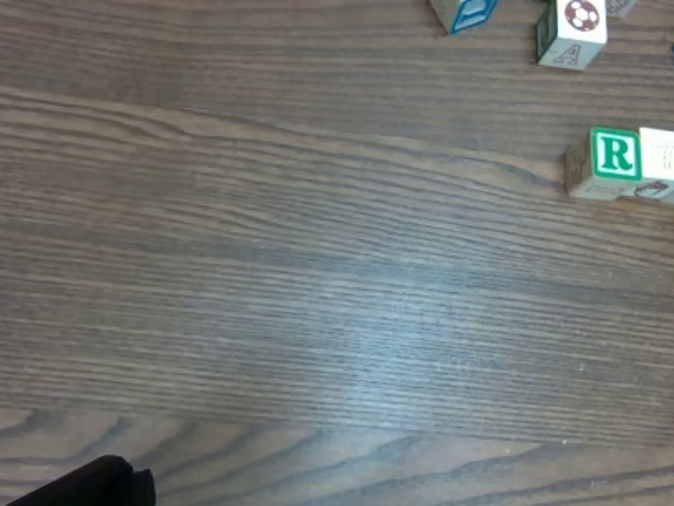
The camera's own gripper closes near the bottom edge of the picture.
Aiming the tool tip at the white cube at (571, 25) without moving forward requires 9.9 centimetres to the right and 7.8 centimetres up.
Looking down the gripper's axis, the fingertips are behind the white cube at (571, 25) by 27.3 centimetres.
